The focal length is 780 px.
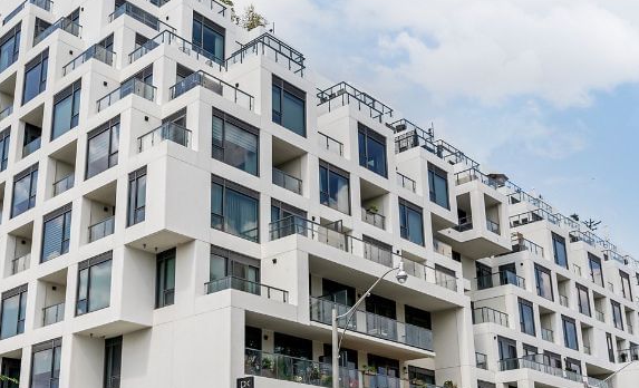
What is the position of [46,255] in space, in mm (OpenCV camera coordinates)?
(-13322, 2998, 37220)

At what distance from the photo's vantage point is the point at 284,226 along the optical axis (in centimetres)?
3580

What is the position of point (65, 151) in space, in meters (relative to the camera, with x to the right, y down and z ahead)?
(-12.91, -2.19, 39.13)

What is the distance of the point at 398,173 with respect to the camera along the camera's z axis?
4672cm

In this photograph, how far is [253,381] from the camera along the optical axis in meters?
27.9

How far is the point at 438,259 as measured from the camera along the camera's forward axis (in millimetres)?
44881

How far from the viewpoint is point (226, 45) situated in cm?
4656

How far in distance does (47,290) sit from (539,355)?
30.9 meters

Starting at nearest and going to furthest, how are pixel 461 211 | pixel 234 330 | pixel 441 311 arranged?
pixel 234 330, pixel 441 311, pixel 461 211

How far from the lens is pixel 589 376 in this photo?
196 ft

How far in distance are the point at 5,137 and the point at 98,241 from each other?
46.7 feet

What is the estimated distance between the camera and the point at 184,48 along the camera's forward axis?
4106 centimetres

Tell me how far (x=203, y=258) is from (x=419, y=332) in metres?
12.3

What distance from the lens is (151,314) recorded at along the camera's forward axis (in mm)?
32283

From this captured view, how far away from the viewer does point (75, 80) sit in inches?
1565

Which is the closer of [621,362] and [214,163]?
[214,163]

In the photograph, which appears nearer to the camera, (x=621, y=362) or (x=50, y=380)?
(x=50, y=380)

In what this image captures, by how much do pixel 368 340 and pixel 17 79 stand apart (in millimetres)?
25658

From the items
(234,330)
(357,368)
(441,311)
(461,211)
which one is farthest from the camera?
(461,211)

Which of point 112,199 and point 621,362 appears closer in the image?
point 112,199

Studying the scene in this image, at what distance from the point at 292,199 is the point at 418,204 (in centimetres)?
1072

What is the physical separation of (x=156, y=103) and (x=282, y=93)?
644 centimetres

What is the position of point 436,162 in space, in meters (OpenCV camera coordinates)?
(7.21, -1.93, 49.46)
